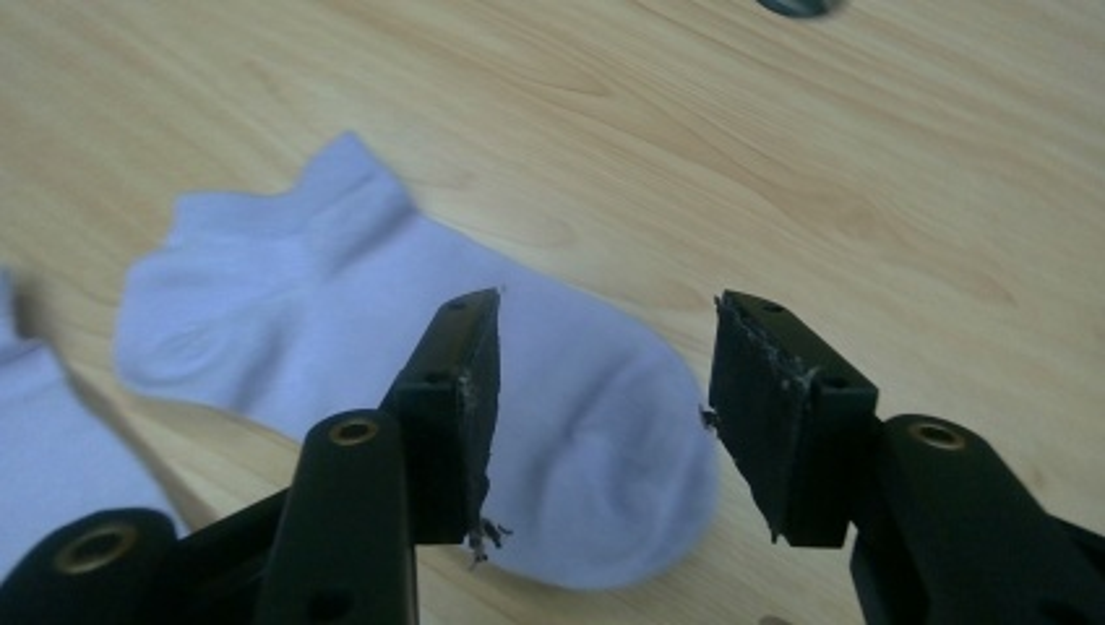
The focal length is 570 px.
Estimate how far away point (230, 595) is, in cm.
6.1
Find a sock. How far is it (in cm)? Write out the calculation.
Position in the image: (293, 285)
Edge pixels: (173, 229), (716, 490)
Span in the image = sqrt((716 - 173)^2 + (490 - 229)^2) = 602 px
True span: about 19.3 cm
Depth = focal length * true span / span in the image = 570 * 19.3 / 602 = 18.3 cm
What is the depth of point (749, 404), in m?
0.089
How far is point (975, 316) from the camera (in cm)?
19.9
